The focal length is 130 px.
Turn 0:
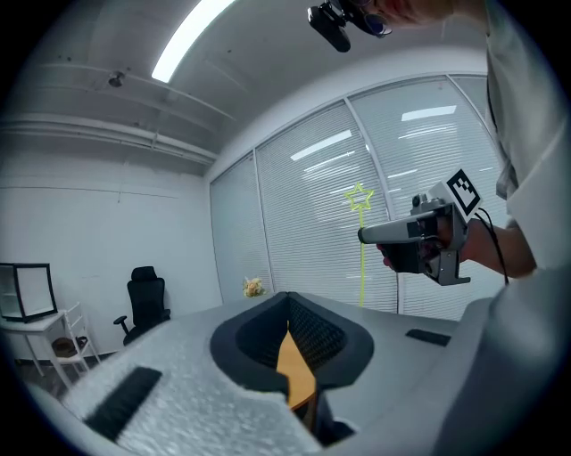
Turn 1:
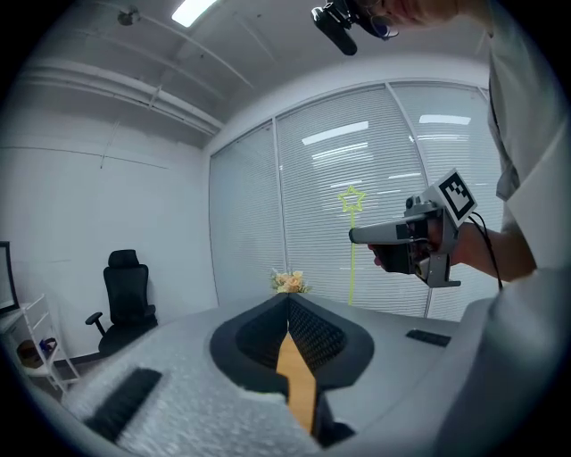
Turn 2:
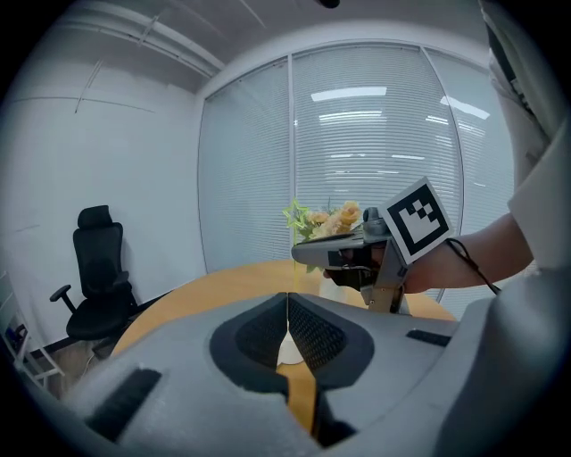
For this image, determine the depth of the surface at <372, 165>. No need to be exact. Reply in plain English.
The surface at <372, 165> appears at a camera distance of 0.7 meters.
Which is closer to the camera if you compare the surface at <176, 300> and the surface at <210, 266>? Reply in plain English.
From the camera's viewpoint, the closer of the surface at <176, 300> and the surface at <210, 266> is the surface at <176, 300>.
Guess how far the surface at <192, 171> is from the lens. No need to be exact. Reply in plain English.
The surface at <192, 171> lies at roughly 1.3 meters from the camera.
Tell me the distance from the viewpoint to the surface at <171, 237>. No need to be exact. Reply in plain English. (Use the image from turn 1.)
The z-distance from the camera to the surface at <171, 237> is 1.4 meters.
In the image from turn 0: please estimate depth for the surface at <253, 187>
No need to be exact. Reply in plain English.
The camera is separated from the surface at <253, 187> by 1.5 meters.
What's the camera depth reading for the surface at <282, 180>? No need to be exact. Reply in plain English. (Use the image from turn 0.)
Along the camera's viewing axis, the surface at <282, 180> is 1.3 meters out.
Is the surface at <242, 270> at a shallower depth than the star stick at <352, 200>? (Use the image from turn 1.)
no
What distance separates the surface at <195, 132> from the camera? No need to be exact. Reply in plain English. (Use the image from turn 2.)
The surface at <195, 132> has a depth from the camera of 1.2 meters.
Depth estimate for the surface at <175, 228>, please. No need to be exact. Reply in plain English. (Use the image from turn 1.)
The surface at <175, 228> lies at roughly 1.4 meters from the camera.
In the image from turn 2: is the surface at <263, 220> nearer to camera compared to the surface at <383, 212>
no
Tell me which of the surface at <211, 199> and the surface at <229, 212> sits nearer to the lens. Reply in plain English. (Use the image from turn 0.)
Between the surface at <211, 199> and the surface at <229, 212>, the one more in the foreground is the surface at <229, 212>.
